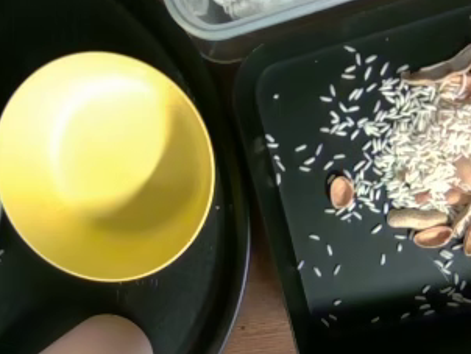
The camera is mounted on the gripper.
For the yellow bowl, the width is 12.5 cm.
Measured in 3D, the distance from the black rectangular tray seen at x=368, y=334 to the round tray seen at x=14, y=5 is 29.0 cm.
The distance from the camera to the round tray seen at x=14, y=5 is 29.9 cm.
